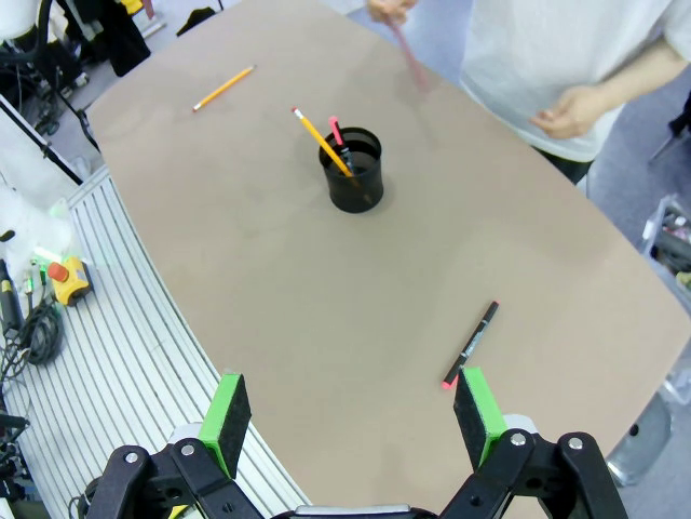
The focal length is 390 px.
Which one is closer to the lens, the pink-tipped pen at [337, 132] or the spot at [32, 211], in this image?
The pink-tipped pen at [337, 132]

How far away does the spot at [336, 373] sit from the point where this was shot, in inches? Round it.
20 inches

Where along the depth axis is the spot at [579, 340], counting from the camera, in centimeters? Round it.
47 centimeters

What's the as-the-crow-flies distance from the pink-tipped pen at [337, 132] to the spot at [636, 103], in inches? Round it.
89 inches

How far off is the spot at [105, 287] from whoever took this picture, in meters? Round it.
0.74 meters

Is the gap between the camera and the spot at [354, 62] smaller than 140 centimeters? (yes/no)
Yes

